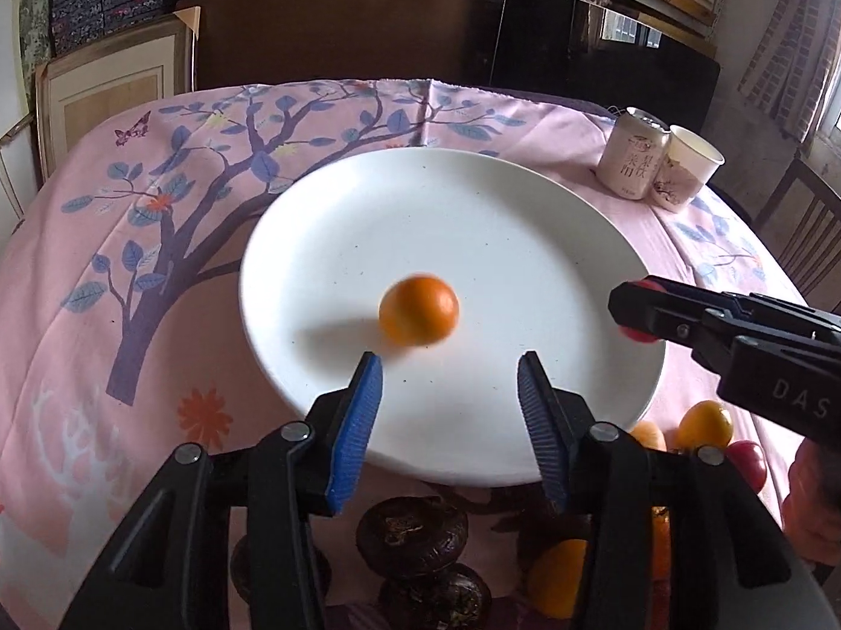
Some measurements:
Looking at this photo, which side of the red cherry tomato seen at [744, 454] holds the orange seen at [418, 310], right or left?
=> Left.
If the camera were pointing due south, would the red cherry tomato seen at [744, 454] be east or west of the orange seen at [418, 310]?
=> West.
